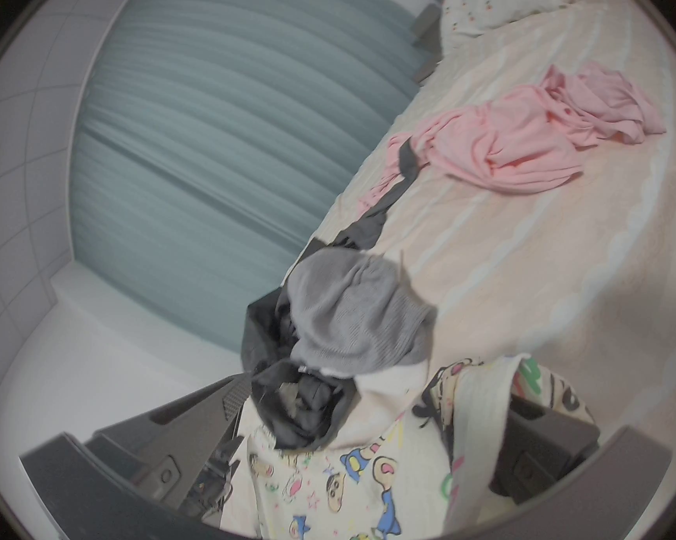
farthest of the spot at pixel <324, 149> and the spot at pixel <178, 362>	the spot at pixel <178, 362>
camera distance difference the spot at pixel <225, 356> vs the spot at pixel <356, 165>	33 inches
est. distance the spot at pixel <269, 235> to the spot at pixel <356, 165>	30 inches
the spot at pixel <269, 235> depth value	55 inches
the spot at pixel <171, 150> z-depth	40 inches
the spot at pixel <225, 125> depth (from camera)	39 inches
